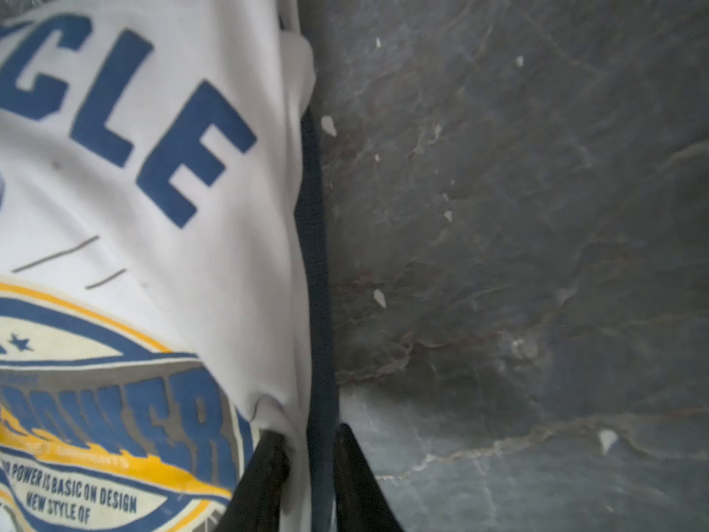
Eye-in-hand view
From the camera, how far is the point at (645, 412)?
Options: 19.7 cm | 10.1 cm
10.1 cm
depth of the point at (626, 109)
Options: 2.9 cm | 1.7 cm | 8.8 cm | 5.1 cm
8.8 cm
Depth to the point at (92, 364), please.
Options: 9.4 cm | 20.5 cm
9.4 cm
Give me the difference in range between the point at (610, 511) and the point at (102, 140), the first being farther.
Options: 2.6 cm | 4.7 cm
4.7 cm
What's the camera depth reading for the point at (105, 346)?
Options: 4.3 cm | 9.1 cm | 3.0 cm | 6.3 cm
9.1 cm
Estimate the distance that separates the point at (645, 412) and the point at (610, 511).
Options: 3.4 cm | 5.9 cm
3.4 cm
how far is it the point at (626, 109) to the point at (105, 346)
Options: 28.8 cm | 9.7 cm | 49.7 cm | 16.7 cm
16.7 cm
Length of the straight line joining the point at (92, 364) and the point at (102, 140)?
Options: 7.7 cm | 5.0 cm
7.7 cm
